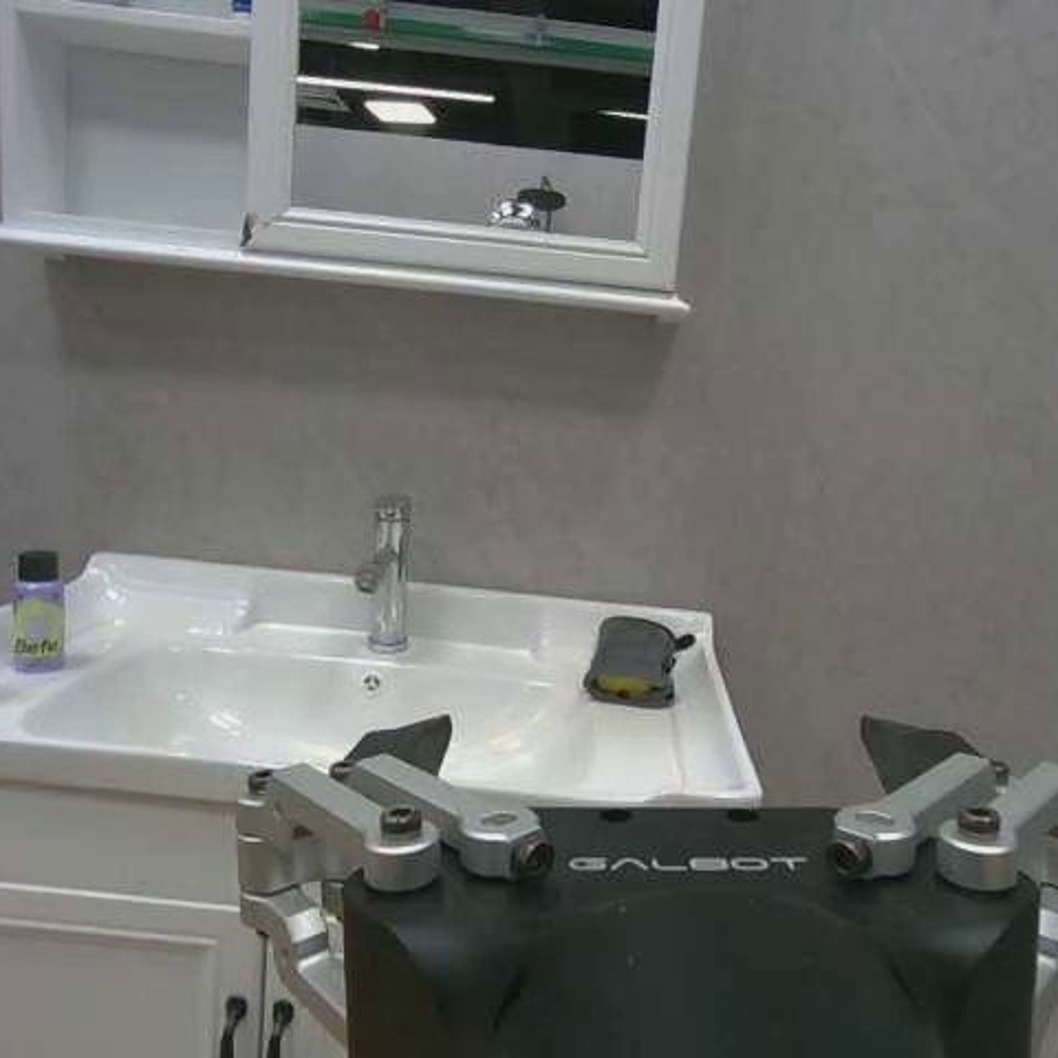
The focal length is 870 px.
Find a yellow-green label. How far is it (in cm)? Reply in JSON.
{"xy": [38, 611], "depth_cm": 85.4}
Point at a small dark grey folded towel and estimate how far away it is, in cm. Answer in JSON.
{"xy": [631, 662], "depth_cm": 98.0}
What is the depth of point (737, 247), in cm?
104.3
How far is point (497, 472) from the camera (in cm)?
109.0
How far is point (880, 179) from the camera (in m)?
1.027
